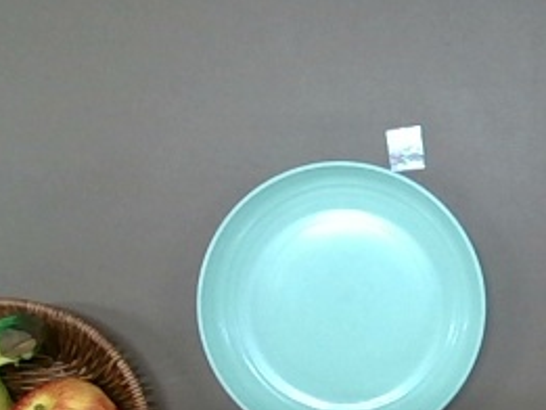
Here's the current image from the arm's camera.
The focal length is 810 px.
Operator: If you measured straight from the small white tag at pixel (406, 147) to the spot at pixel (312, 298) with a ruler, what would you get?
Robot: About 0.124 m.
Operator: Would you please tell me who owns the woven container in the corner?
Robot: I'm sorry, but I can't tell from the photo who owns it.
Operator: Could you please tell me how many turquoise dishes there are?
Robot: One
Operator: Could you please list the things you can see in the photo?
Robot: Plate, small whitish square, wicker basket, fruit
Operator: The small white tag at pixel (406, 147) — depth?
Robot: About 0.569 m.
